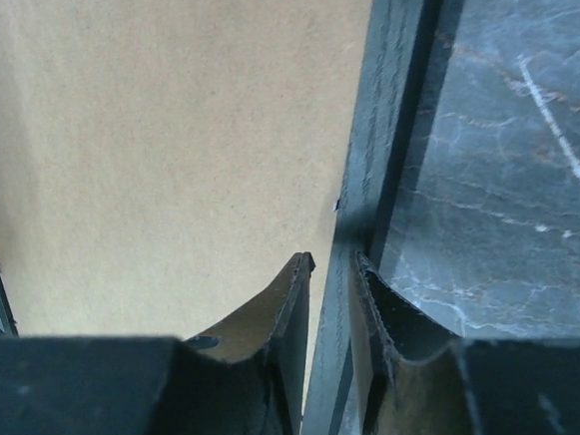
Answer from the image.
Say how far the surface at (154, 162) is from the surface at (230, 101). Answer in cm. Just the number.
6.3

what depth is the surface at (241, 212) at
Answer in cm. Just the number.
19.0

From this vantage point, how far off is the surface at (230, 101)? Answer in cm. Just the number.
16.9

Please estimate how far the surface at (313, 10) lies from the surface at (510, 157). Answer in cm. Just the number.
7.5

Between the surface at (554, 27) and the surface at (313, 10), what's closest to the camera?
surface at (554, 27)

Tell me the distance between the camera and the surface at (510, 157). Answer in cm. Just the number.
12.1

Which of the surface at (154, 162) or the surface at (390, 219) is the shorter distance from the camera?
surface at (390, 219)

